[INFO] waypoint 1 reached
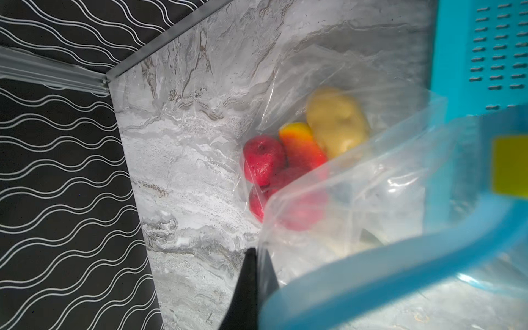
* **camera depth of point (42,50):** 335 millimetres
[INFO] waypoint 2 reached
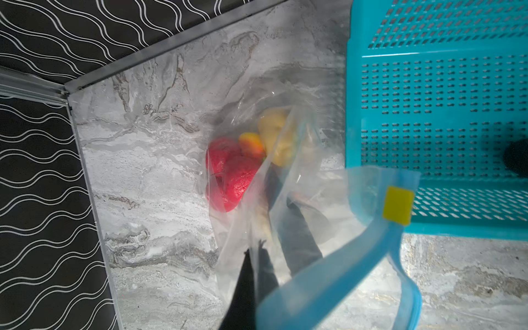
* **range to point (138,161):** 365 millimetres
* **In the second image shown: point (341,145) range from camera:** 308 millimetres
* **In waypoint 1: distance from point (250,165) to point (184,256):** 259 millimetres
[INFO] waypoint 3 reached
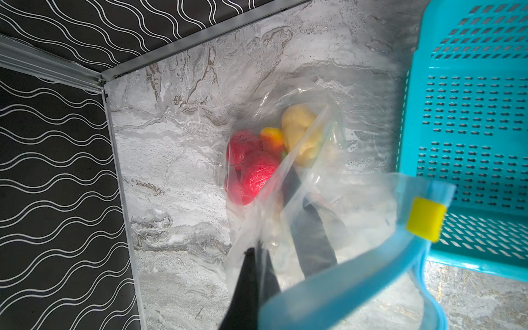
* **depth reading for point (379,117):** 291 millimetres
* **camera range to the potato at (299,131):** 281 millimetres
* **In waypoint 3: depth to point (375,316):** 294 millimetres
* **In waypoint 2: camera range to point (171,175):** 355 millimetres
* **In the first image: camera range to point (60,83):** 379 millimetres
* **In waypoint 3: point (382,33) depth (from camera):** 288 millimetres
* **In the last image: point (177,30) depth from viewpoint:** 372 millimetres
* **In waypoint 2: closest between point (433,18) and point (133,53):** Point (433,18)
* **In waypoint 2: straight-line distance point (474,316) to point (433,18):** 408 millimetres
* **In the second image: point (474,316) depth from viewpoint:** 281 millimetres
